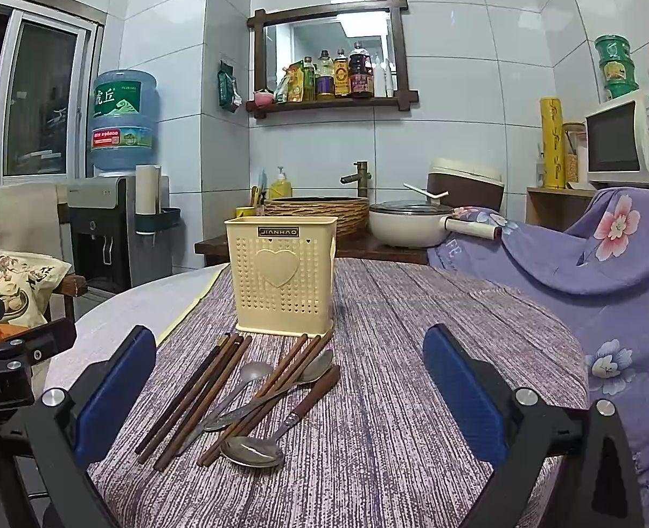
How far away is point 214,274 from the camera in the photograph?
696 millimetres

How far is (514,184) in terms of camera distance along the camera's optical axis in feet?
4.114

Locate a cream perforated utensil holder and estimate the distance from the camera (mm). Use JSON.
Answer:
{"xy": [282, 278], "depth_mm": 427}

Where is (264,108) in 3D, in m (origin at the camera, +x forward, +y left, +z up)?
(1.342, 0.257, 0.689)

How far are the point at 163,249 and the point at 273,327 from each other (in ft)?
3.060

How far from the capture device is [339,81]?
1.247 meters

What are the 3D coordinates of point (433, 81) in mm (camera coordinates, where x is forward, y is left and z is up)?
(1230, -496, 772)

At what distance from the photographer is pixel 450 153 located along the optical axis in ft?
4.240

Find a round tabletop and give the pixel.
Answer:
(418,370)

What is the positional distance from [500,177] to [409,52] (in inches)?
26.63

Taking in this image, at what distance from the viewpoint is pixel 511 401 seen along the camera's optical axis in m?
0.072

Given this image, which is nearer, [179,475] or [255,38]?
[179,475]

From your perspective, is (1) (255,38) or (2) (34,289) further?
(1) (255,38)

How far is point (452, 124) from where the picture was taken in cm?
125.9

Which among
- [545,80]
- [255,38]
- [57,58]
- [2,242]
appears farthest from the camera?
[255,38]

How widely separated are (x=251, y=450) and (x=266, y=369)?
13.8cm

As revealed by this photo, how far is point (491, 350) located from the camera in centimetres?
37.6

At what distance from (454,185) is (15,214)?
5.165 feet

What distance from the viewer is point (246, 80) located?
137.7 cm
